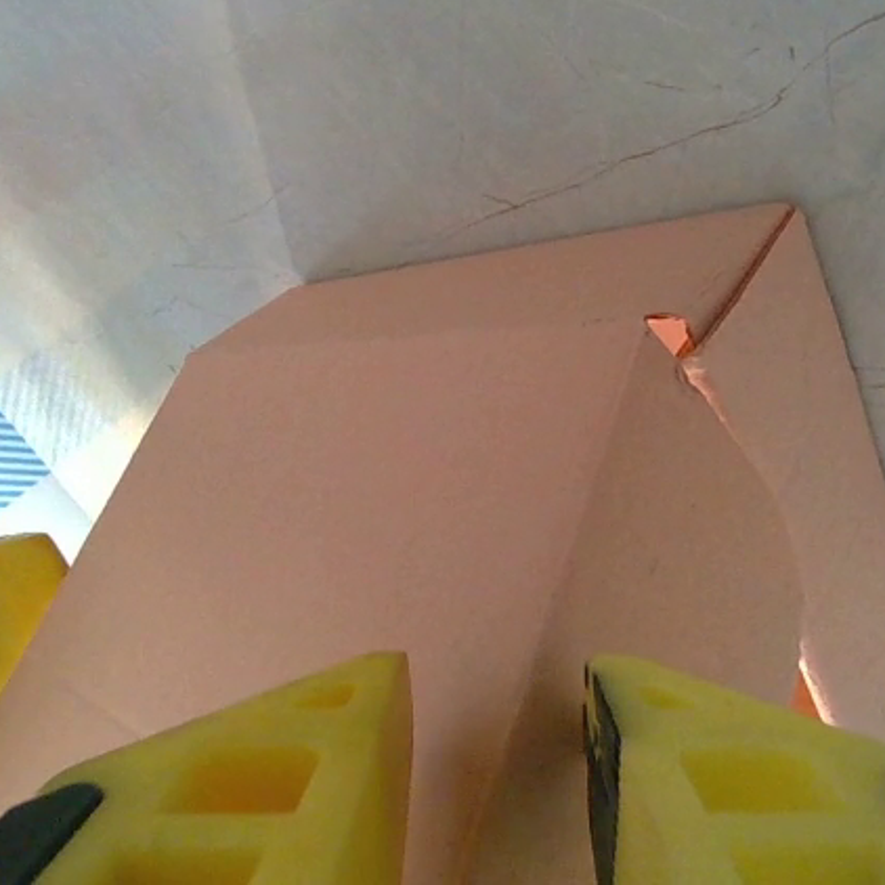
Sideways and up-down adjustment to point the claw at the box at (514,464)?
0.3 cm to the right and 1.2 cm up, then it's aligned.
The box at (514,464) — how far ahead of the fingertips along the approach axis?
Approx. 2.9 cm.
